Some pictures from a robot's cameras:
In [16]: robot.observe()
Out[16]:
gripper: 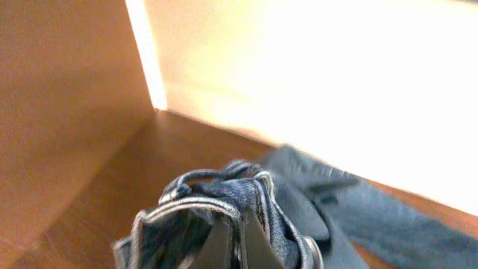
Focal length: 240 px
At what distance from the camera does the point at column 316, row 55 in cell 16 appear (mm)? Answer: 438 mm
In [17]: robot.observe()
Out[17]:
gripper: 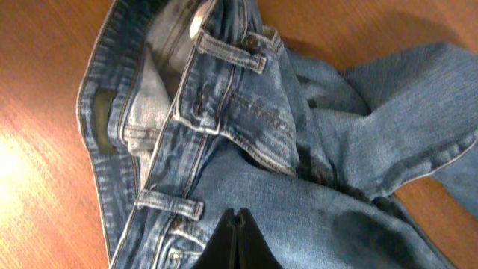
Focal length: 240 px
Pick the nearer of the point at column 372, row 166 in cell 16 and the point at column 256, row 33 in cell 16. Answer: The point at column 256, row 33 in cell 16
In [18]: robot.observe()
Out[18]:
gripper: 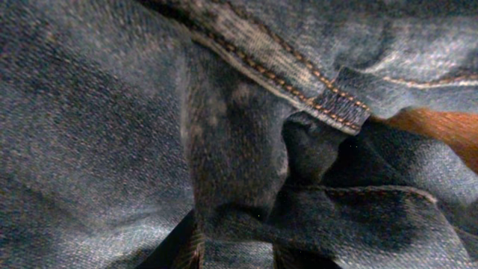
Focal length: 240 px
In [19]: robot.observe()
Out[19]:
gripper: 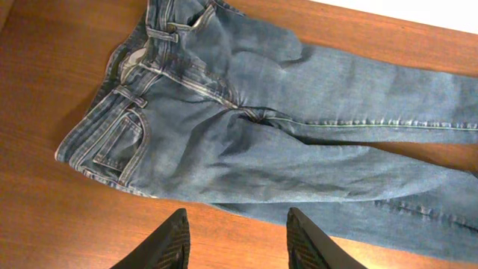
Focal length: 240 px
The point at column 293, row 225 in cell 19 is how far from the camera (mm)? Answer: 84 mm
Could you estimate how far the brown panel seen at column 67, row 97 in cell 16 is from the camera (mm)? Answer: 433 mm
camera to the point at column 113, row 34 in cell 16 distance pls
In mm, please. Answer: 481 mm
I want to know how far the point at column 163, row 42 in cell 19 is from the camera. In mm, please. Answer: 420 mm
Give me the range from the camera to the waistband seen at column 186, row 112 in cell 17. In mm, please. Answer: 208 mm
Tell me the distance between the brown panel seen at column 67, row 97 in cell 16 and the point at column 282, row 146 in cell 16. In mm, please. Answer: 472 mm
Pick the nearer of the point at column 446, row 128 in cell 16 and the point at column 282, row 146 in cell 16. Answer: The point at column 446, row 128 in cell 16
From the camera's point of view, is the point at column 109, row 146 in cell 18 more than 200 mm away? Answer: No
